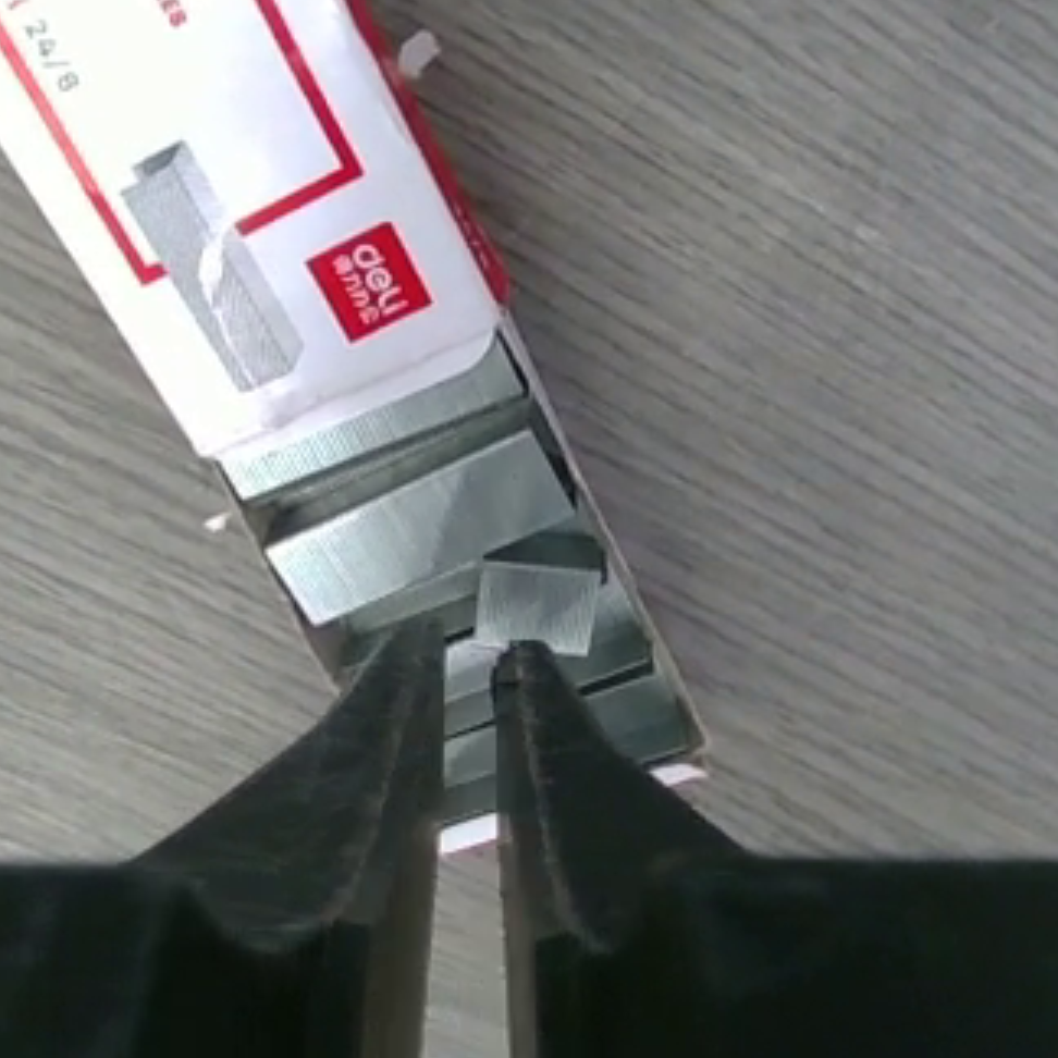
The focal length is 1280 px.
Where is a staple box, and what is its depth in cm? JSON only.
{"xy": [142, 86], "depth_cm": 12.5}
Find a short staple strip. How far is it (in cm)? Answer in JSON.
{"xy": [540, 605], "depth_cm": 15.3}
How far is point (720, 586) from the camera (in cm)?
16.2
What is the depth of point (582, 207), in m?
0.140
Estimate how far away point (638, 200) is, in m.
0.140
